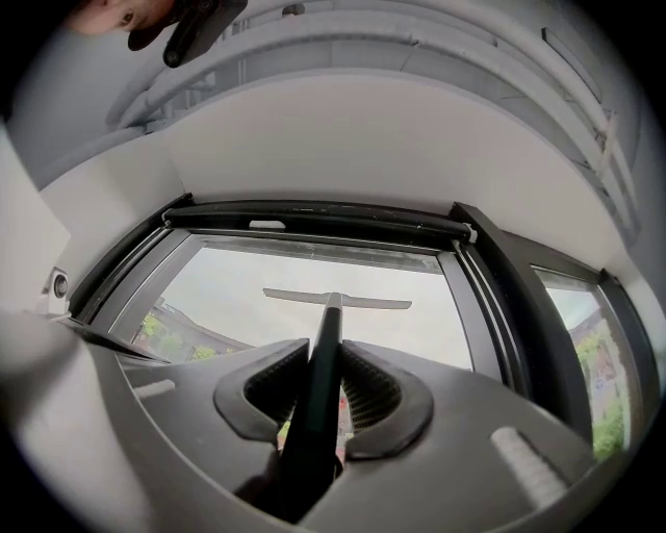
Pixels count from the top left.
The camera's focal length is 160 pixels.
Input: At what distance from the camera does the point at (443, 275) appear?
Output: I'd say 30.9 cm.
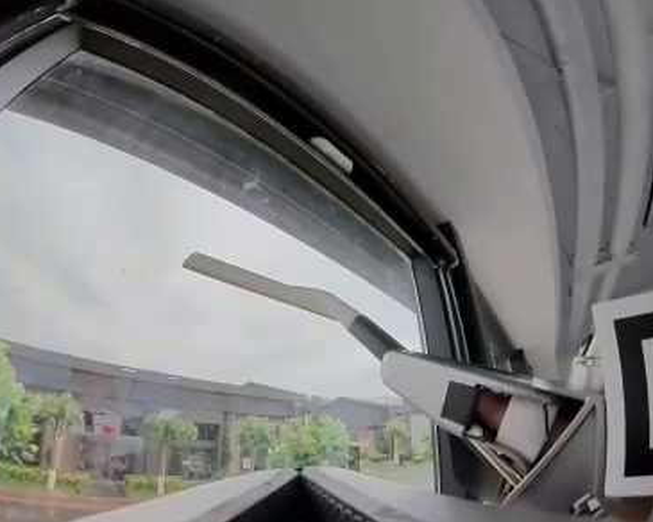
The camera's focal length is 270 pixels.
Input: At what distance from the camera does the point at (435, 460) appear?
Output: I'd say 44.1 cm.
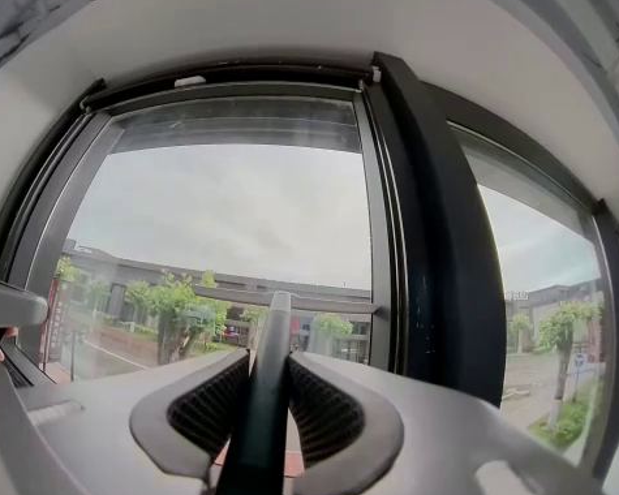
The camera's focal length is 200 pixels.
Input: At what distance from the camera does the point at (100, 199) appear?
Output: I'd say 31.8 cm.
